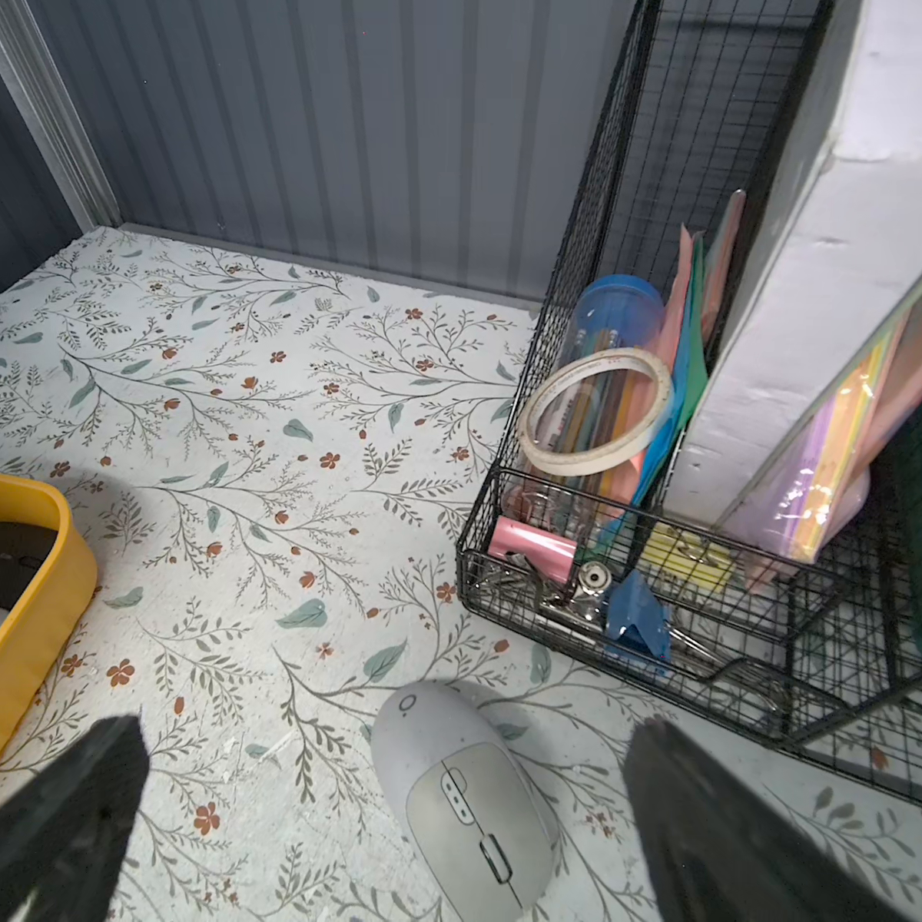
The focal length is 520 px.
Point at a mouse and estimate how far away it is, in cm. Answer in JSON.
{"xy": [466, 804], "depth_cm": 24.3}
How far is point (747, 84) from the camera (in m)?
0.366
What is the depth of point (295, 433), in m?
0.449
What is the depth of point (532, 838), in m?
0.241
